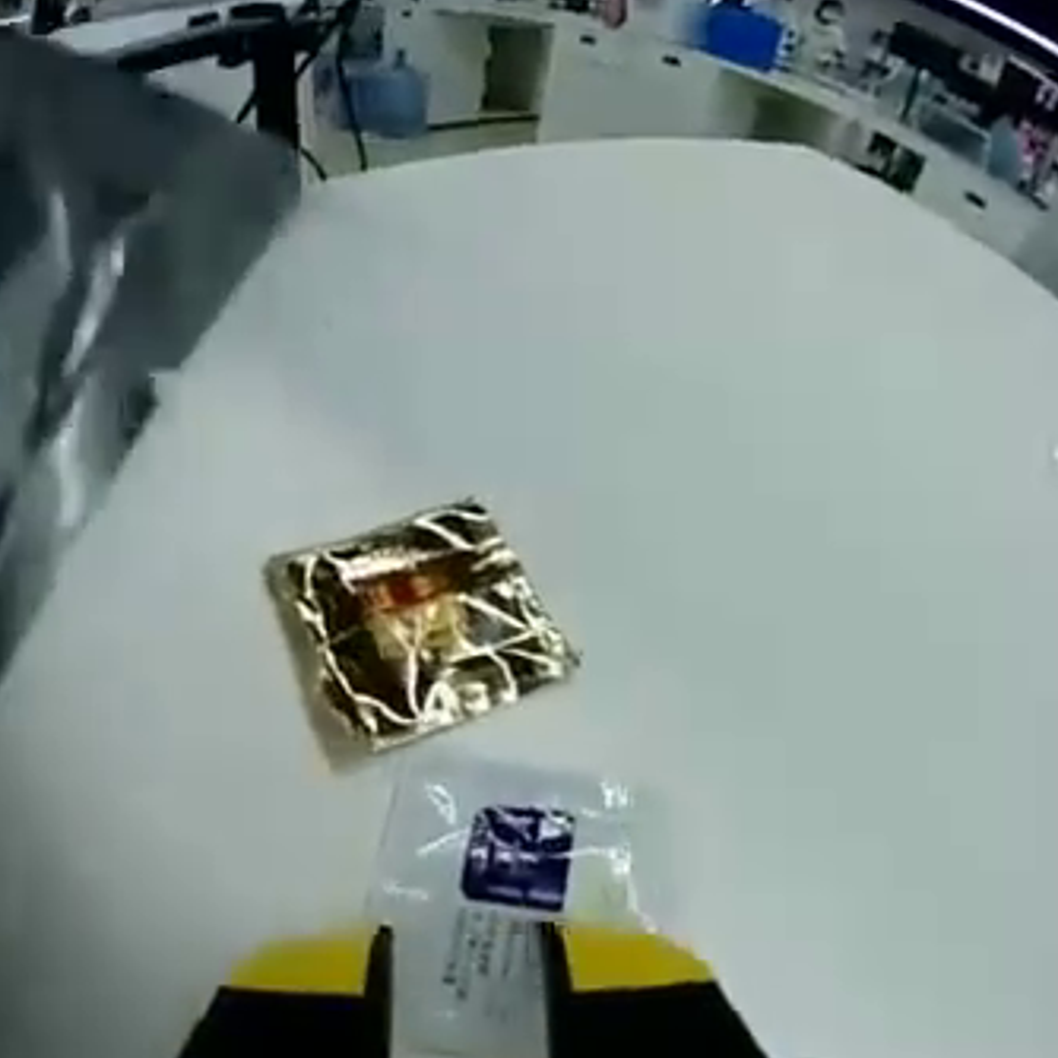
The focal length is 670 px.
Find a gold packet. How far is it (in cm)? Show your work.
Pixel: (419, 616)
Edge pixels: (311, 664), (524, 575)
Size in pixels = sqrt((524 - 311)**2 + (664 - 575)**2) = 231 px
True size ~ 6.0 cm
Depth = focal length * true size / size in pixels = 670 * 6.0 / 231 = 17.4 cm
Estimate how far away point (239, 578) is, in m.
0.171
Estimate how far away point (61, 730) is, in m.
0.141
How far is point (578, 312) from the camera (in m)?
0.263
